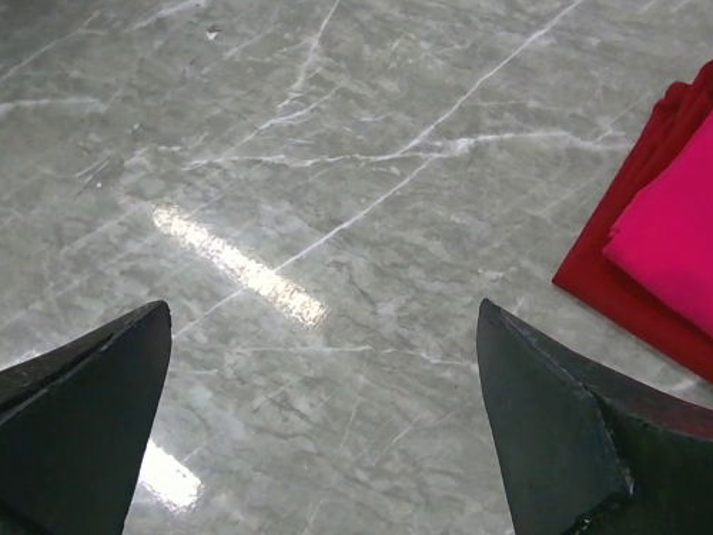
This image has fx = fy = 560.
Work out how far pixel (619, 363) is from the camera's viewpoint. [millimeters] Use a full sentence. The depth of pixel (619, 363) is 374 millimeters.
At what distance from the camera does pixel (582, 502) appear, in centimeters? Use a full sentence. Along the camera's viewing axis, pixel (582, 502) is 8.5 centimeters out.
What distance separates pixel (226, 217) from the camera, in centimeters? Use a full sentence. From the lens, pixel (226, 217) is about 41.7 centimeters away.
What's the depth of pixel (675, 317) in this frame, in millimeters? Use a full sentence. From where the picture was taken, pixel (675, 317) is about 354 millimeters away.
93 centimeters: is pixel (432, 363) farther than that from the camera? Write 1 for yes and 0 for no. 0
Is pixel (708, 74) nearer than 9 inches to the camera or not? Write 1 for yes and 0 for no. 0
